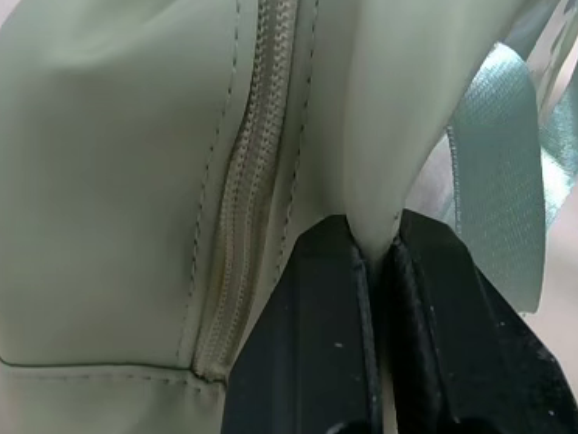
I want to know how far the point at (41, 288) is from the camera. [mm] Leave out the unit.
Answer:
112
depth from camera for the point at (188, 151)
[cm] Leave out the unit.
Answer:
10.1
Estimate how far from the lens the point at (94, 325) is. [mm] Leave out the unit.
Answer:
115
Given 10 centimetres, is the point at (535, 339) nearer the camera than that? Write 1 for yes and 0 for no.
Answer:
1
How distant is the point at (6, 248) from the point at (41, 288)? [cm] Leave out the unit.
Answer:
0.9
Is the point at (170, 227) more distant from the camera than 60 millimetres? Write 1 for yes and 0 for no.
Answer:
1
